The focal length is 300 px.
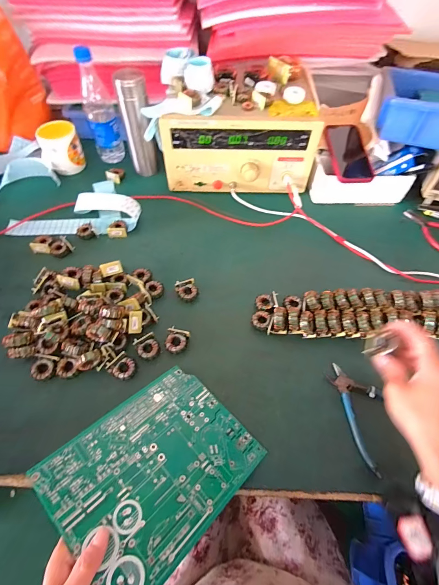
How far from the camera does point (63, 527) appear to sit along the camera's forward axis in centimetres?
29.9

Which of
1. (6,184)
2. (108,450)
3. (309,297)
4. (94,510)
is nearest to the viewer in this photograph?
(94,510)

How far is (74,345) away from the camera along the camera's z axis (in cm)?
44.7

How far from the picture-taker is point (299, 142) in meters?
0.590

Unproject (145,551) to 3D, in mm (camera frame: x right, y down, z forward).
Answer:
(-75, 264, 301)

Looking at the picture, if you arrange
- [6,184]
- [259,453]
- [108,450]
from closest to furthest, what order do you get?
[108,450]
[259,453]
[6,184]

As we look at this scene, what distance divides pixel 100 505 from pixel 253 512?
26.5cm

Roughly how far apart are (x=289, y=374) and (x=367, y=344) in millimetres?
126

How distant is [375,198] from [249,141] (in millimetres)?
320

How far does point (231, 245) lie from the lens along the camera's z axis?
1.978 feet

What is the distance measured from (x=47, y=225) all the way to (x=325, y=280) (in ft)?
1.915

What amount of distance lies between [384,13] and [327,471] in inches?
36.07

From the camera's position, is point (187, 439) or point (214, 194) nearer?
point (187, 439)

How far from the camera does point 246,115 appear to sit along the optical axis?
0.574 metres

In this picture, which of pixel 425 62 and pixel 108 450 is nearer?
pixel 108 450

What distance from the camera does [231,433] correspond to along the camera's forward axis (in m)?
0.406

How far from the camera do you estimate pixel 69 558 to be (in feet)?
0.932

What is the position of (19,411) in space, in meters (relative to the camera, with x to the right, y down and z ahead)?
(-0.279, 0.166, 0.413)

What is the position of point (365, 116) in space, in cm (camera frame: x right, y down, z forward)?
(30.3, -36.7, 61.4)

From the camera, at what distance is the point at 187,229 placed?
0.629 meters

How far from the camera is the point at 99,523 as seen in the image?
308 mm

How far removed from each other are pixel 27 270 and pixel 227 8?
70.0cm

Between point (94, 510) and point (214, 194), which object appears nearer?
point (94, 510)
